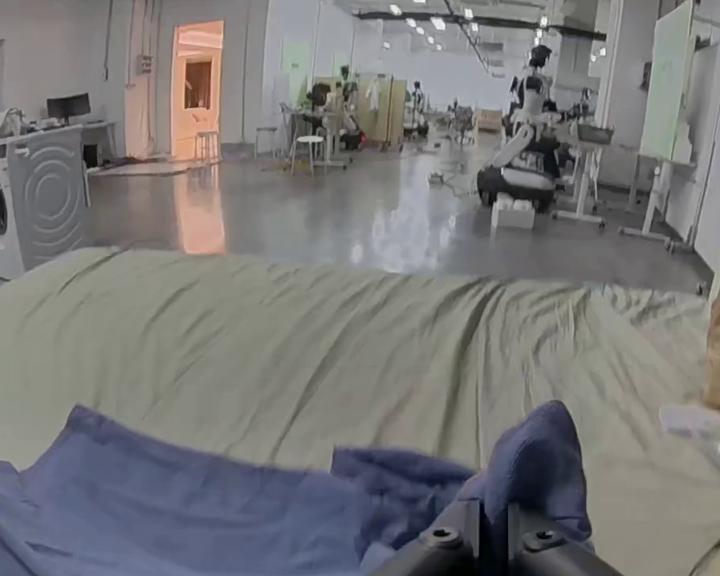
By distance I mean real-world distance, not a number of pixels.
point [686, 387] to point [557, 208] straight line: 3.69 m.
point [469, 193] → point [179, 135] length: 5.12 m.
nearer to lens (point [677, 47] / point [469, 193]): Point [677, 47].
point [249, 127] depth: 6.89 m.
camera-to-point [582, 267] distance: 2.58 m.
